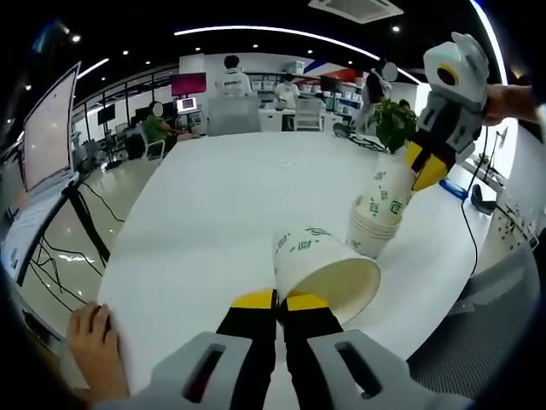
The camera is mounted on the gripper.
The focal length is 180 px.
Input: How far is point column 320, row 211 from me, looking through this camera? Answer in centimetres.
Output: About 39.4 centimetres.
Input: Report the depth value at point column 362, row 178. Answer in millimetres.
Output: About 555 millimetres.
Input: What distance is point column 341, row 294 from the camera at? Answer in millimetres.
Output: About 109 millimetres.
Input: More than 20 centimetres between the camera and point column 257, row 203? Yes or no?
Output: Yes.
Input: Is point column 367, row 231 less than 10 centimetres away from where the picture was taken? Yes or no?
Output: No.
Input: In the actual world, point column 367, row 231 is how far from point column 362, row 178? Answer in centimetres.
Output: About 39.8 centimetres.
